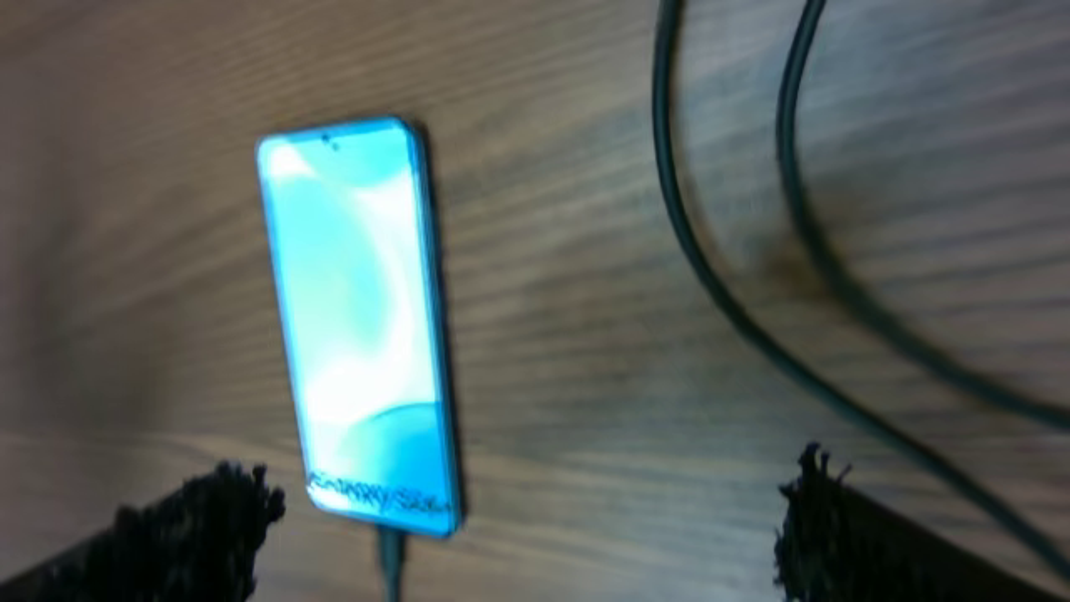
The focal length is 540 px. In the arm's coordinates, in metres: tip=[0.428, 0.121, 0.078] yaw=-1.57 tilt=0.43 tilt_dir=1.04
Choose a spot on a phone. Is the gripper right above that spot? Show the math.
Phone: pixel (343, 173)
Where the gripper would land: (632, 353)
Offset right in the image ≈ -0.105 m
Offset up in the image ≈ 0.056 m
Image right, in the arm's axes = (cos(yaw), sin(yaw)) = (cos(-1.57), sin(-1.57)) = (0.001, -1.000)
Image up, in the arm's axes = (-sin(yaw), cos(yaw)) = (1.000, 0.001)
Move = offset right * image right + offset up * image up = -0.105 * (0.001, -1.000) + 0.056 * (1.000, 0.001) = (0.056, 0.105) m
Target = tip + move = (0.428, 0.121) + (0.056, 0.105) = (0.484, 0.226) m
Distance to move = sqrt(0.056^2 + 0.105^2) = 0.119 m
Lined up (within 0.02 m)? 0.119 >= 0.02, so no
